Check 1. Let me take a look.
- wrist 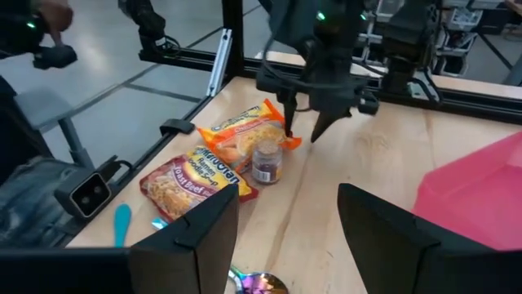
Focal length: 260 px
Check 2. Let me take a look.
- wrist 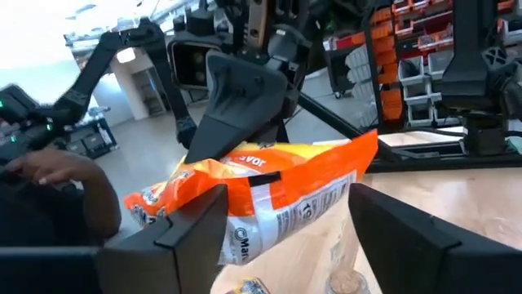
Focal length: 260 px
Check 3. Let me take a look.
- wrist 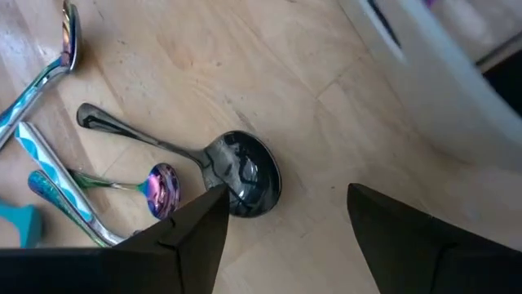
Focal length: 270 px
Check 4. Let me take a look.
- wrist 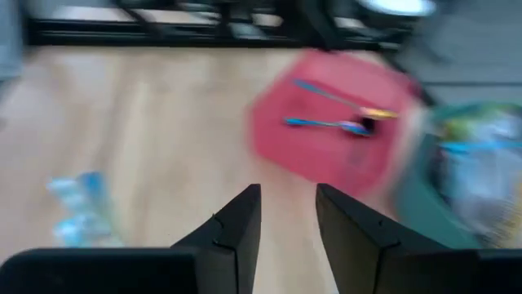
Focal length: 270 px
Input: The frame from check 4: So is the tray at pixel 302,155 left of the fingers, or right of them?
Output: right
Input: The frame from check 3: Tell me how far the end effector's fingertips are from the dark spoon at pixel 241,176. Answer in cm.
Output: 2.4
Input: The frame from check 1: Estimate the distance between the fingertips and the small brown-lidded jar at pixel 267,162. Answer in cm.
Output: 23.6
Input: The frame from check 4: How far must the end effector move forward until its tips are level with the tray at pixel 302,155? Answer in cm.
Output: 20.7
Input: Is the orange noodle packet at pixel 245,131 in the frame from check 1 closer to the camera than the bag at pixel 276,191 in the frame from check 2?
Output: no
